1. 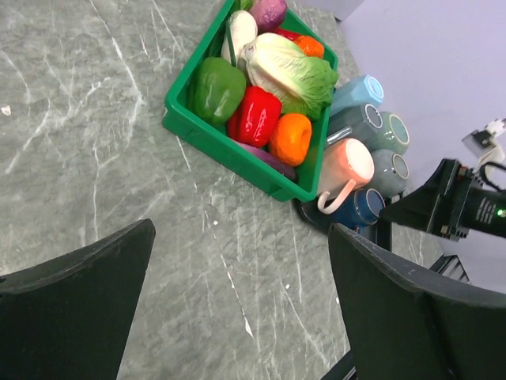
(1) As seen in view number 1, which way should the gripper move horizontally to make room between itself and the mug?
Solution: Left
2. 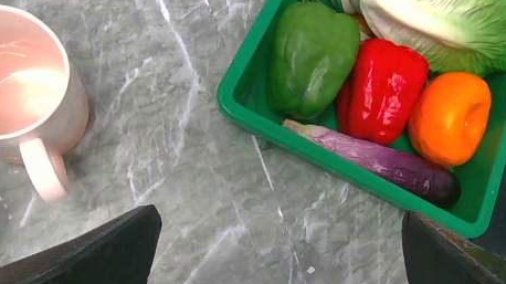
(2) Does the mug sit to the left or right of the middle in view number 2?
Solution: Left
